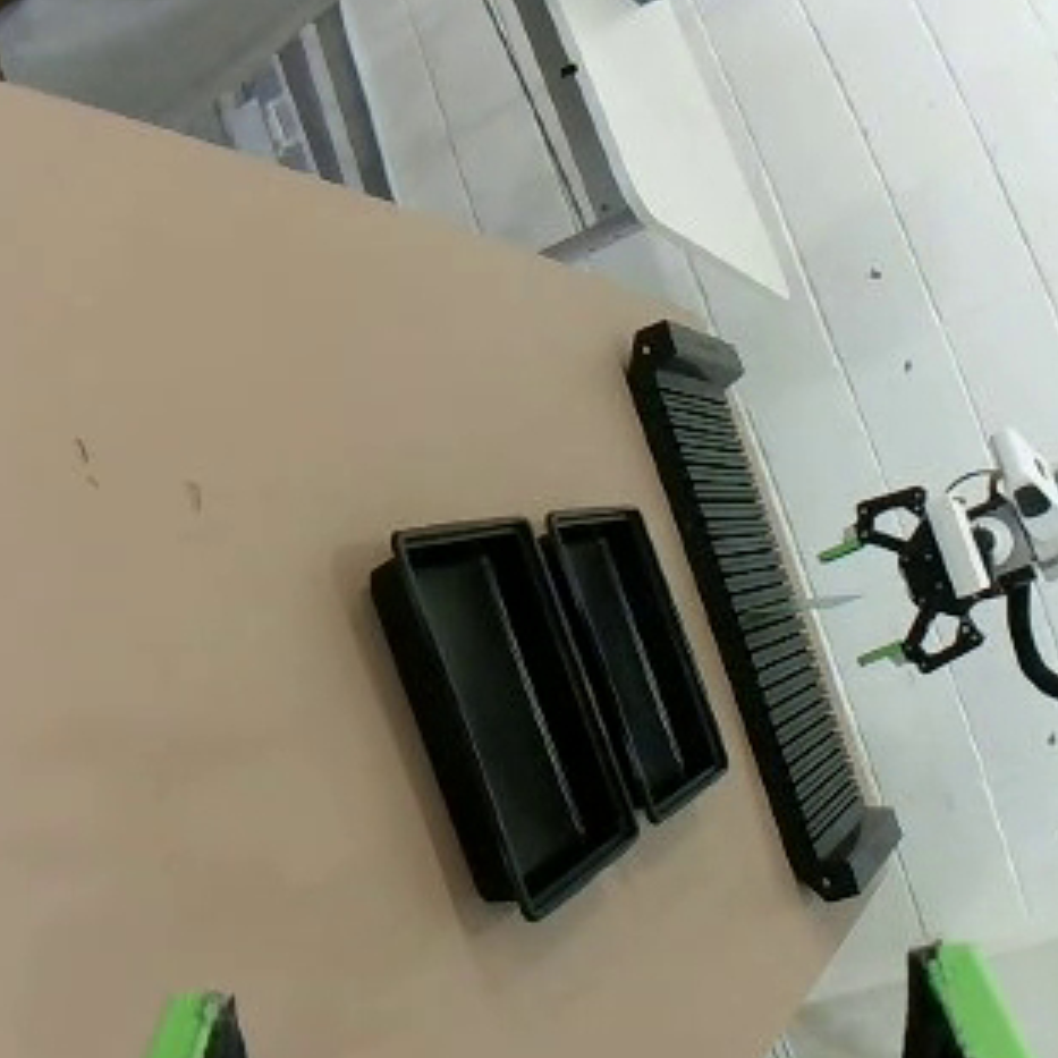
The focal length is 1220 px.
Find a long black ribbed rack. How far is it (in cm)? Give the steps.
Pixel: (838, 838)
Edges: (667, 325), (859, 888)
Size in pixels = sqrt((859 - 667)^2 + (888 - 325)^2) = 595 px
Real size ≈ 47.9 cm
Distance = focal length * real size / size in pixels = 1220 * 47.9 / 595 = 98.2 cm
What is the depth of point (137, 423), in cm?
46.0
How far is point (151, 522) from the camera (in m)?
0.450
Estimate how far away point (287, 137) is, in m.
2.398
